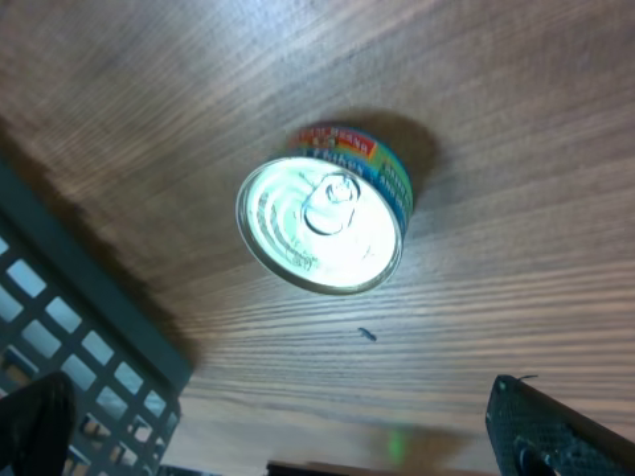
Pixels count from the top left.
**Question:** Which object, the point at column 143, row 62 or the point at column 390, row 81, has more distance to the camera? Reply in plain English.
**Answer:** I'd go with the point at column 143, row 62.

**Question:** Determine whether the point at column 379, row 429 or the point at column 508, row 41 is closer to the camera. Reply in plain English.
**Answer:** That's the point at column 508, row 41.

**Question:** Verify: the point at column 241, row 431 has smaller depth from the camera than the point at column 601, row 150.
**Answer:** No

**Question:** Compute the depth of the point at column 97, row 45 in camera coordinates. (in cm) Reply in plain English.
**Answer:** It's roughly 20.2 cm from the lens.

